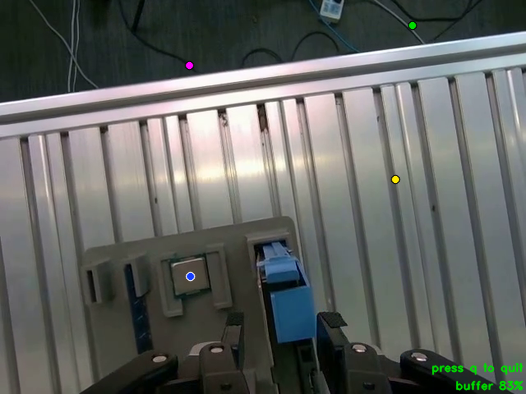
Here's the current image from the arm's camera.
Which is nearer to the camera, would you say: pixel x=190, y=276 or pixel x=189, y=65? Pixel x=190, y=276.
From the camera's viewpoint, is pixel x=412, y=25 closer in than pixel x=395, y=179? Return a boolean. False
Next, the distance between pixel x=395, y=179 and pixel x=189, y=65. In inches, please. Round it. 41 in.
